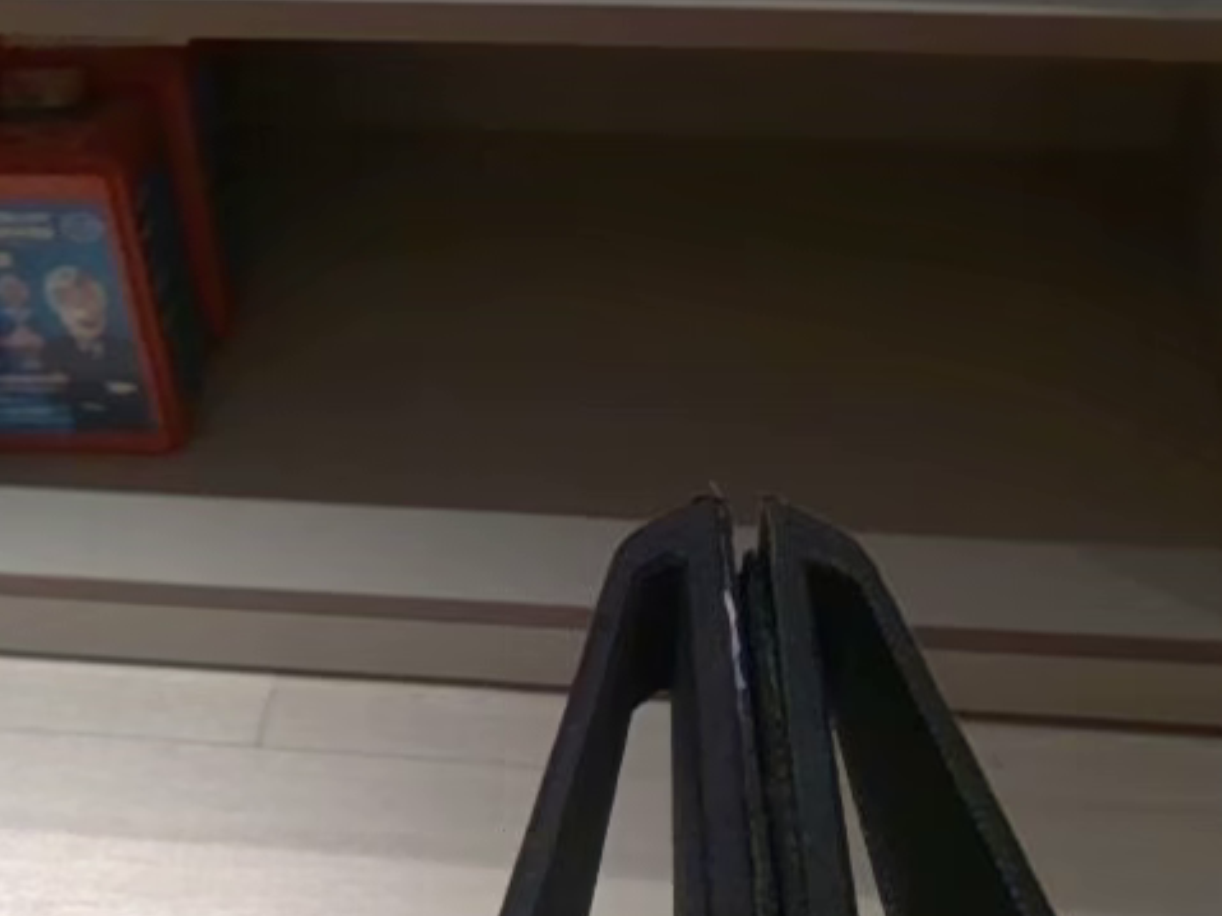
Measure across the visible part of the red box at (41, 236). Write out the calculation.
True span ≈ 19.3 cm
Edges: (17, 121), (86, 448)
Span in pixels = √((86 − 17)² + (448 − 121)²) = 334 px
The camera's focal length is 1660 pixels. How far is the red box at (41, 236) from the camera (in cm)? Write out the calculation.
Distance from the camera = focal length × true span / span in pixels = 1660 × 19.3 / 334 = 95.9 cm
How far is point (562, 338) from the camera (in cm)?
107.7
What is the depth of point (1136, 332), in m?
1.058
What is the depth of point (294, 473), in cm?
100.1
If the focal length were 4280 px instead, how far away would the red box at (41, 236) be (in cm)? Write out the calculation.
Distance from the camera = focal length × true span / span in pixels = 4280 × 19.3 / 334 = 247.3 cm
